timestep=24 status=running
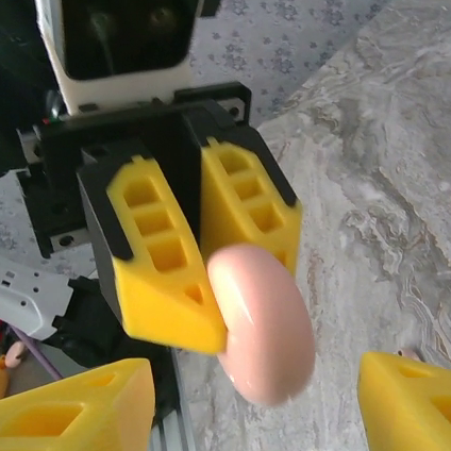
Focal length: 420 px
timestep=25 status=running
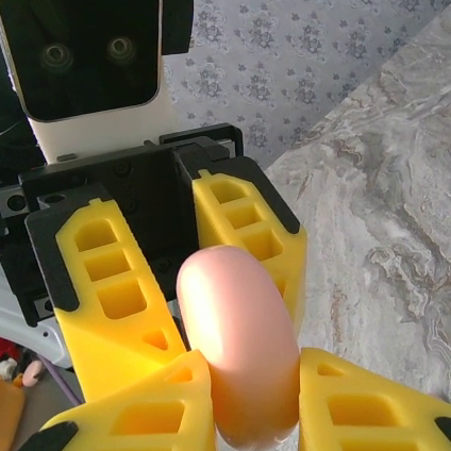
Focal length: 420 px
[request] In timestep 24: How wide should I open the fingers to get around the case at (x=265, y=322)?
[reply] Approximately 2.2 centimetres.
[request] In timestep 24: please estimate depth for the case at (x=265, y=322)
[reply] It's about 10.4 centimetres away.
